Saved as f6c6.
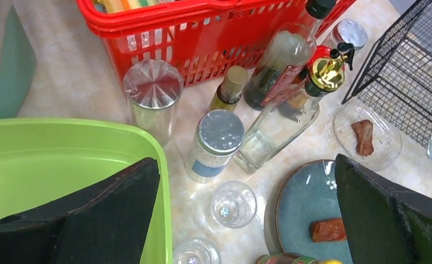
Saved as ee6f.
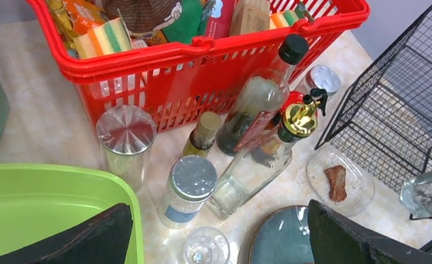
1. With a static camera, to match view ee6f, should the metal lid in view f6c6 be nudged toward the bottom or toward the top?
toward the bottom
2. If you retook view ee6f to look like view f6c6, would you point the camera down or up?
down
